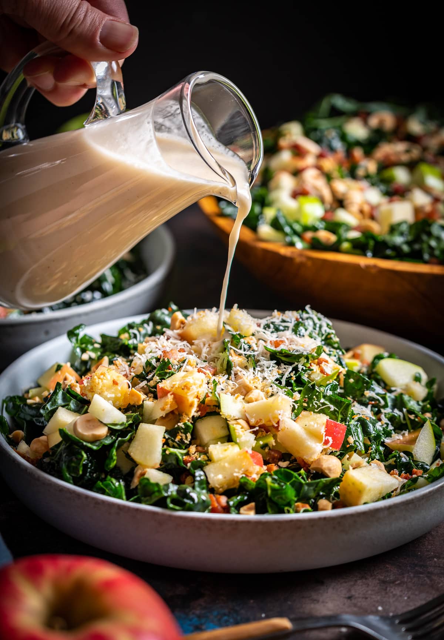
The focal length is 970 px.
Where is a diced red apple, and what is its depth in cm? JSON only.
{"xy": [184, 390], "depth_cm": 46.5}
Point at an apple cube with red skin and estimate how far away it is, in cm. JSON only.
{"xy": [310, 435], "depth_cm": 46.0}
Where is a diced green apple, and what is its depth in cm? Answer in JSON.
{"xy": [365, 485], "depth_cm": 44.7}
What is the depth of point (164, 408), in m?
0.465
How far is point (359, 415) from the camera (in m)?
0.508
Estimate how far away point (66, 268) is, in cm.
52.2
